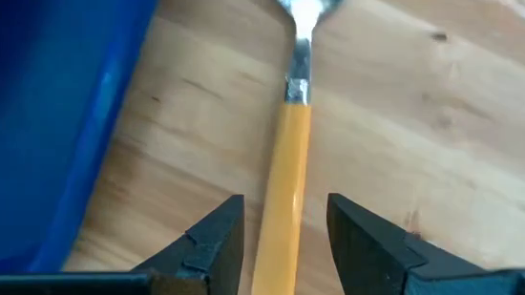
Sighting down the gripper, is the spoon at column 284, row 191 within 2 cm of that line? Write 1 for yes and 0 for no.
1
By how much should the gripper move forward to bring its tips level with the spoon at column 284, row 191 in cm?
2.6 cm ahead.
